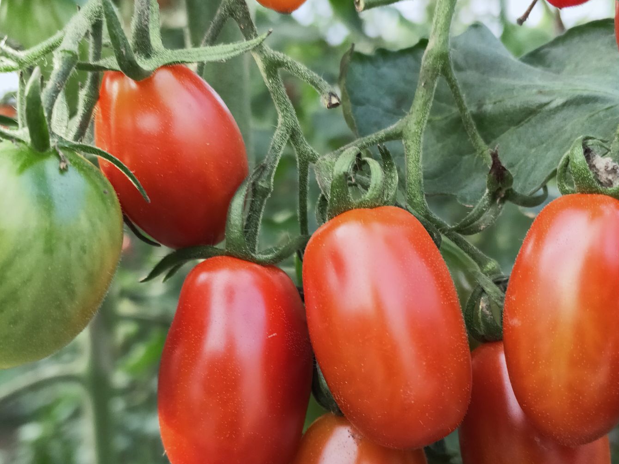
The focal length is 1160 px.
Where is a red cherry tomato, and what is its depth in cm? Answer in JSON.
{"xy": [572, 320], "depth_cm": 17.9}
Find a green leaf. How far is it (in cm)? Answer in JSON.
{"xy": [498, 104], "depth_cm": 24.3}
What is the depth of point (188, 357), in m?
0.201
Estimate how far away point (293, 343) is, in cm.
20.4
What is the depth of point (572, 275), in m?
0.180
